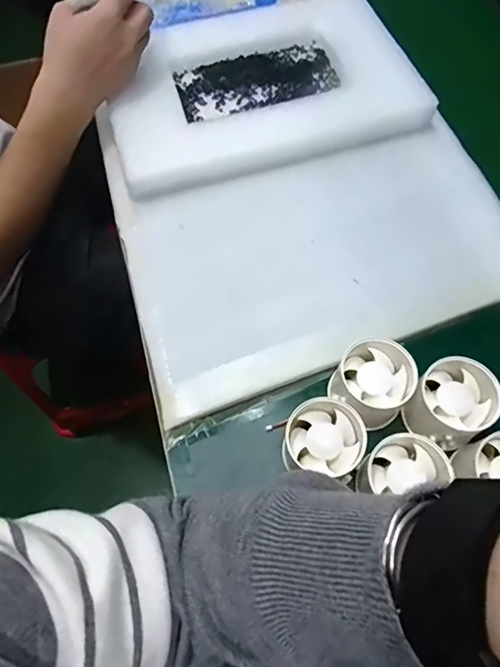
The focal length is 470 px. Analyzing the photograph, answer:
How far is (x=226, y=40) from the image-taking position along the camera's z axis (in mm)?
499

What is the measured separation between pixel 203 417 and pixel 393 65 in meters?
0.387

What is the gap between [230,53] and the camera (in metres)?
0.499

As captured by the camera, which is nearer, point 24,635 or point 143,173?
point 24,635

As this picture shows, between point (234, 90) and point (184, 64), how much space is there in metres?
0.064

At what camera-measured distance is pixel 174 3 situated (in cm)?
55.5

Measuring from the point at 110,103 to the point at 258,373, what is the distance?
306 mm

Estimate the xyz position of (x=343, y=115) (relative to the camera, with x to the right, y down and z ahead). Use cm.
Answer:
(8.9, -20.7, 44.2)

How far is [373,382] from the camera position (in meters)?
0.328

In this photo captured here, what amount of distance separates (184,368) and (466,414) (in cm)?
20.8

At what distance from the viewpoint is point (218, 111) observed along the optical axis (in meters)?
0.471

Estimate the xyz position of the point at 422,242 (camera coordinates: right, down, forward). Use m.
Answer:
(0.153, -0.080, 0.411)

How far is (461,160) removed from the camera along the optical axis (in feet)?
1.448

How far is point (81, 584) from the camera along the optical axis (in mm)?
197

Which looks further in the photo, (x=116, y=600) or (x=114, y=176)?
(x=114, y=176)

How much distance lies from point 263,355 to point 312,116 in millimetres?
236

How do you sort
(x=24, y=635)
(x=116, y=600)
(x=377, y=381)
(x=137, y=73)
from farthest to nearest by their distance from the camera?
(x=137, y=73) → (x=377, y=381) → (x=116, y=600) → (x=24, y=635)

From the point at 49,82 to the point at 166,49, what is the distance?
0.472 ft

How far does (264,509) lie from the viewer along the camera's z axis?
212mm

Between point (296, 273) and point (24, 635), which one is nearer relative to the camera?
point (24, 635)

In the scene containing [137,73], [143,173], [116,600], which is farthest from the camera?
[137,73]

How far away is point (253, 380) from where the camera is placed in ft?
1.198

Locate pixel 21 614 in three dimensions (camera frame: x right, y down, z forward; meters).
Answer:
(-0.088, 0.108, 0.182)
